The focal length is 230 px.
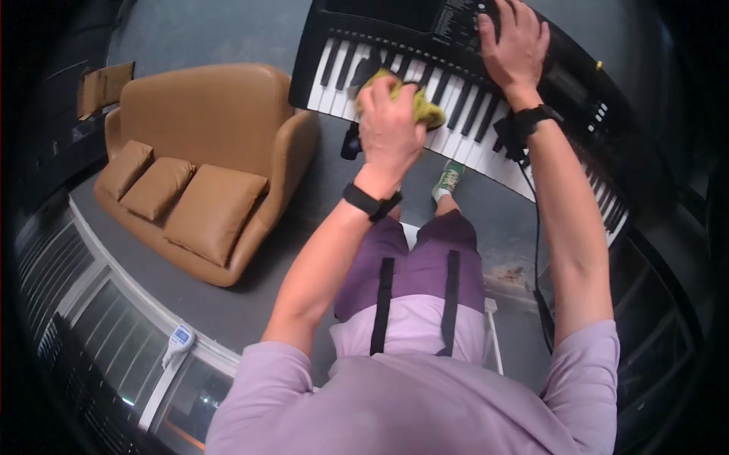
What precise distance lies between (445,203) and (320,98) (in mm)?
865

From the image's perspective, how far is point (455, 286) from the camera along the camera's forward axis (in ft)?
1.717

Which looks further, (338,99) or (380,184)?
(338,99)

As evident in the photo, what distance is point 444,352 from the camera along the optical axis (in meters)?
0.372

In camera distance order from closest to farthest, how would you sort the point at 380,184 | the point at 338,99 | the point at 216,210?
the point at 380,184
the point at 338,99
the point at 216,210

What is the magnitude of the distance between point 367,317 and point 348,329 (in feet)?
0.179

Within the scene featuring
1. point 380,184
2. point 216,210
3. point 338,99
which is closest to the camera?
point 380,184

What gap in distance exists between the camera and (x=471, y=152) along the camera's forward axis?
0.367m

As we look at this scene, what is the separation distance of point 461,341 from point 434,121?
42.6 centimetres

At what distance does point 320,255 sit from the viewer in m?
0.313

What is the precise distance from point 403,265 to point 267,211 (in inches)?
24.25

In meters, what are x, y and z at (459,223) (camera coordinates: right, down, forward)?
(0.302, -0.004, 0.747)

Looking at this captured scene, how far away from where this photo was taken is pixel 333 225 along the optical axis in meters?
0.316

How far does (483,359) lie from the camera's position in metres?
0.415

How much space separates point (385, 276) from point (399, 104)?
1.354ft

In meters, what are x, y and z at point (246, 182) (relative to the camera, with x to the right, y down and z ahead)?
(-0.568, -0.190, 0.949)

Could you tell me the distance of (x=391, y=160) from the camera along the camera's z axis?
0.303 metres

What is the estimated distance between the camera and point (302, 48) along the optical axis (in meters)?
0.312

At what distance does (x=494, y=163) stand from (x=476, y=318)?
1.122ft

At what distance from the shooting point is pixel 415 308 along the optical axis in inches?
18.88

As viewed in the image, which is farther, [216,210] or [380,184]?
[216,210]

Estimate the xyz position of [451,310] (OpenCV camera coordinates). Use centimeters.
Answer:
(17.8, 19.1, 46.6)
